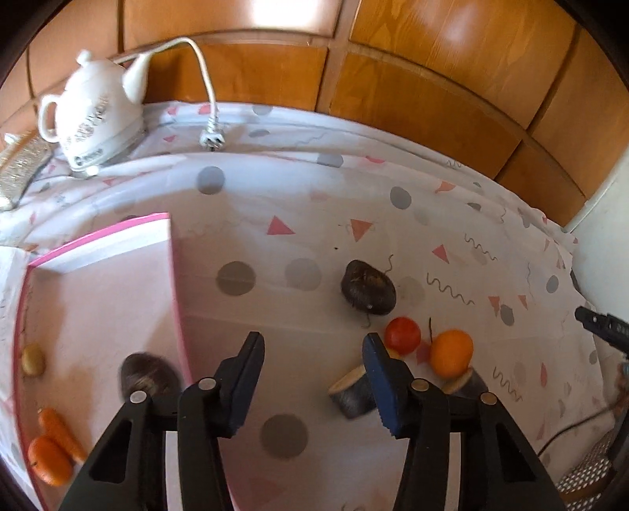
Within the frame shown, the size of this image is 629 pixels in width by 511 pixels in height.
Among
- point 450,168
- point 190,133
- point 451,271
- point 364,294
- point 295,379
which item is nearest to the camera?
point 295,379

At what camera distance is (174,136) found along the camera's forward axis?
0.277 meters

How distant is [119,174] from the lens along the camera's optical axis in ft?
0.695

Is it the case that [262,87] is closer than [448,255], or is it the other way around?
[448,255]

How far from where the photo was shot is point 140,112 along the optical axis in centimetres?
23.5

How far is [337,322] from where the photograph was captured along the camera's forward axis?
7.10 inches

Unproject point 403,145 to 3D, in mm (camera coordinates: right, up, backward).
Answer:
(147, 210, -334)

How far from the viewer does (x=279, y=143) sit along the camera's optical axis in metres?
0.292

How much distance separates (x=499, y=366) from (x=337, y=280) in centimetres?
20.2

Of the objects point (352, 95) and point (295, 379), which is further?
point (352, 95)

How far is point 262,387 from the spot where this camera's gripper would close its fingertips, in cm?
5.2

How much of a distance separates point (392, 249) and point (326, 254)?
7.3cm

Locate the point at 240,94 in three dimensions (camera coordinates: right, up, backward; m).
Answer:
(-0.116, 0.288, -0.295)

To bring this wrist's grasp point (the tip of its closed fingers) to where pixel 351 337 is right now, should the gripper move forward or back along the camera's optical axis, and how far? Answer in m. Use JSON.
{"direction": "forward", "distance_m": 0.046}

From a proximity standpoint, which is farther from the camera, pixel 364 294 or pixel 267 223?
pixel 267 223

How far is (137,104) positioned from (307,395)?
0.424 meters

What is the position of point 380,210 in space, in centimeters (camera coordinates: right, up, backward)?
(7.7, 7.2, -26.1)

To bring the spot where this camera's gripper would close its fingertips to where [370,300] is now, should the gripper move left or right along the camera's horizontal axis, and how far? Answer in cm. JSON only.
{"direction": "right", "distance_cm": 4.2}

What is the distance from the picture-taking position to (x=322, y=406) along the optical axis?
0.144 metres

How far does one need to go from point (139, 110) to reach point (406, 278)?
1.429ft

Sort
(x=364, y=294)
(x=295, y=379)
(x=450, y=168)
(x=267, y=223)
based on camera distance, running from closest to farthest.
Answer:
(x=295, y=379)
(x=364, y=294)
(x=267, y=223)
(x=450, y=168)

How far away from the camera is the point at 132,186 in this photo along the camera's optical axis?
0.639 ft

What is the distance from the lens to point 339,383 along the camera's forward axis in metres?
0.145

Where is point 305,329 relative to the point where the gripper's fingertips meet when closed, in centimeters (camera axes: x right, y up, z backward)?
(-0.5, -0.5, -4.1)

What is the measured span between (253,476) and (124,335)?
13.3cm

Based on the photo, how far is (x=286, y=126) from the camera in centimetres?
31.1

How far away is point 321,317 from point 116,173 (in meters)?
0.306
